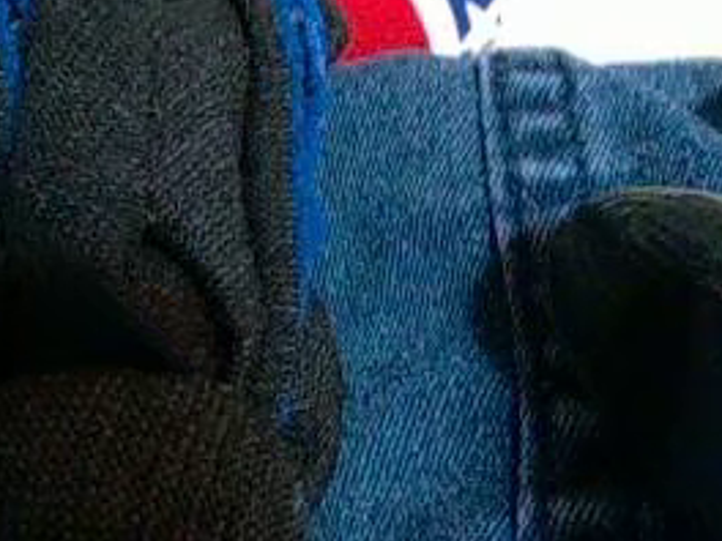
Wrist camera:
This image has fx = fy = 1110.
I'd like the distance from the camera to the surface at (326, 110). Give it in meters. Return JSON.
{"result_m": 0.12}
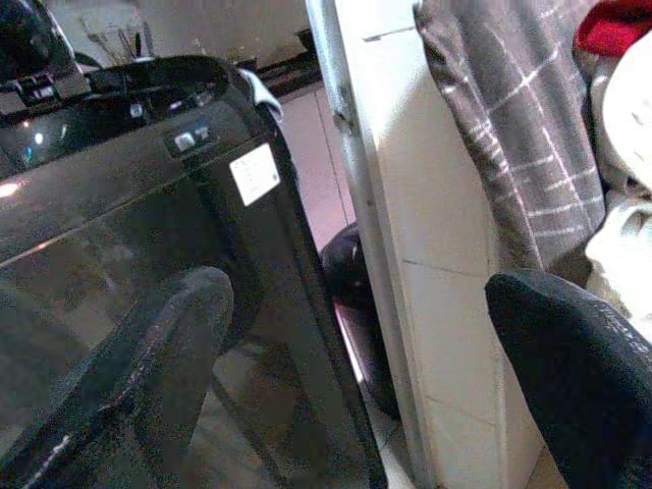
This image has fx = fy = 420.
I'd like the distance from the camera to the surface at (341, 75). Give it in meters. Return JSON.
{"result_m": 0.47}
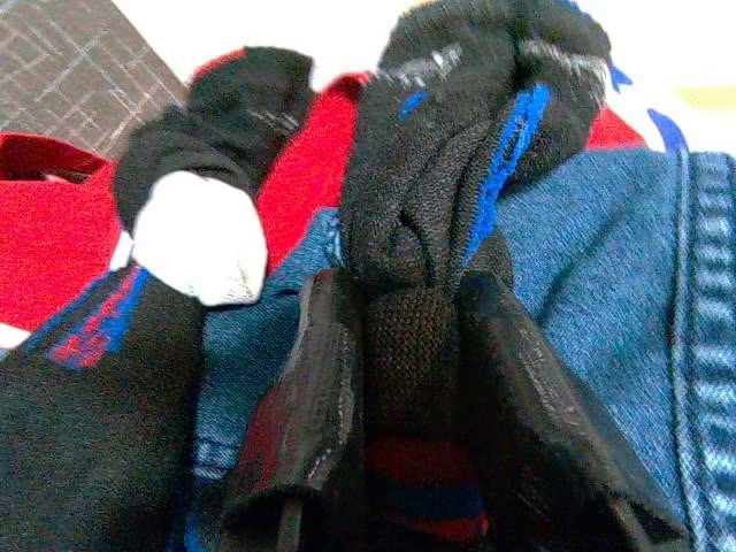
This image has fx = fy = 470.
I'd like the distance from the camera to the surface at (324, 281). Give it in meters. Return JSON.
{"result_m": 0.09}
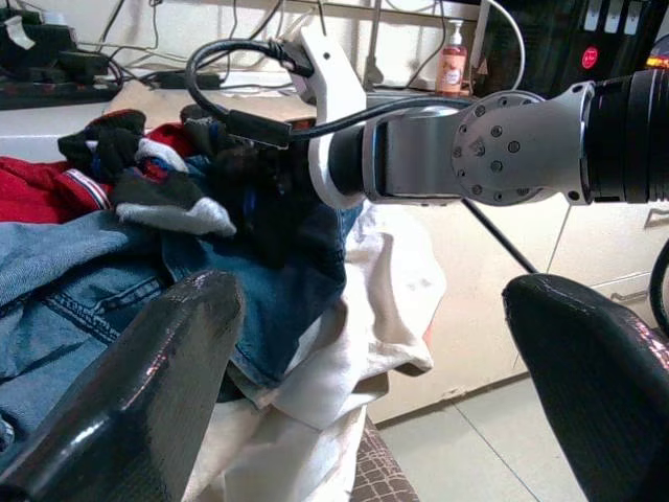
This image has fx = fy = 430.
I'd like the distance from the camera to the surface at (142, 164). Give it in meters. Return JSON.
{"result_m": 0.32}
